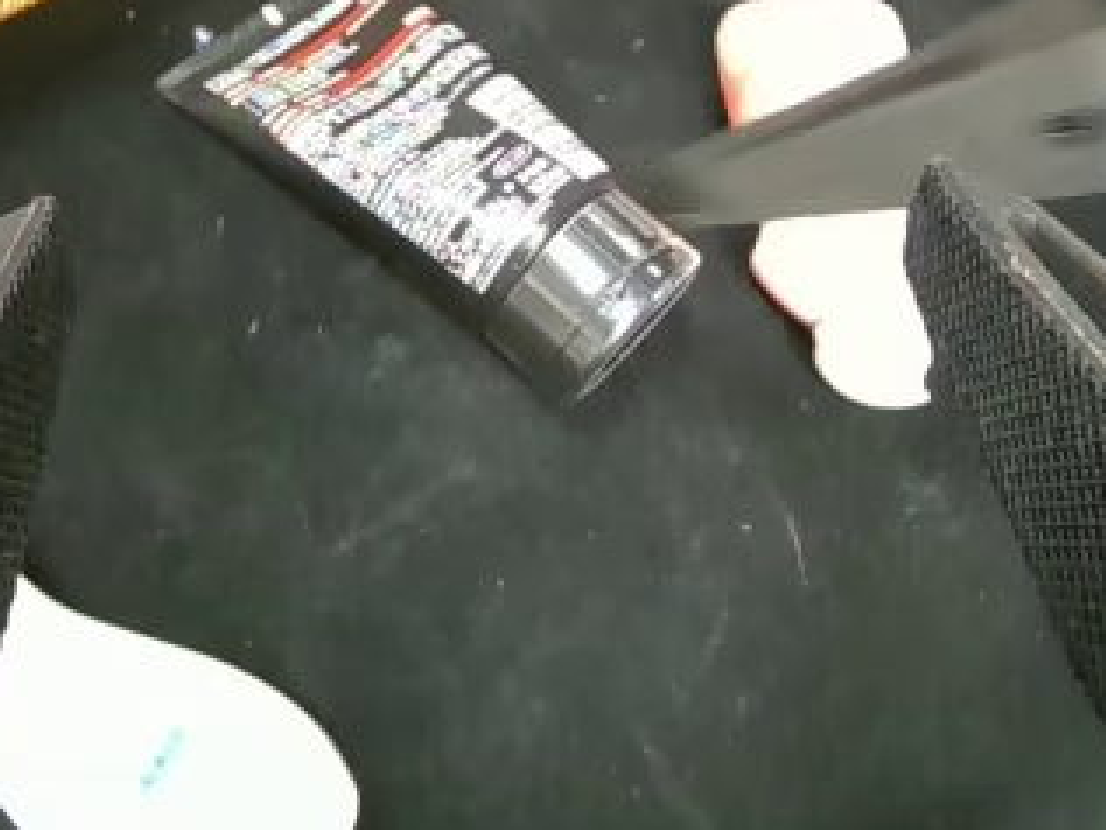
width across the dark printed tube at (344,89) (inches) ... 2.0
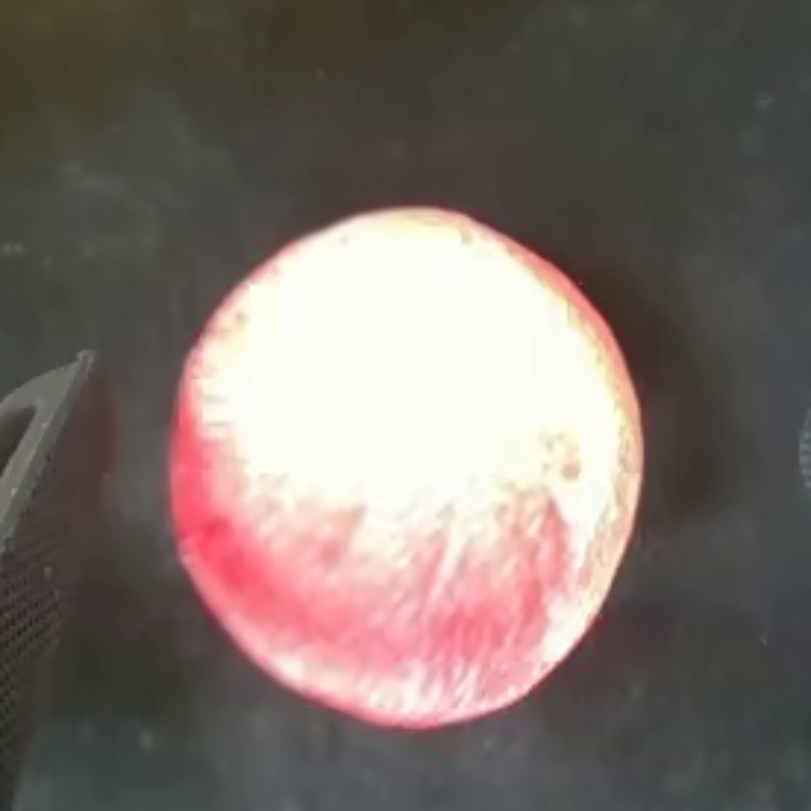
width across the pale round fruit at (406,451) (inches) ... 2.4
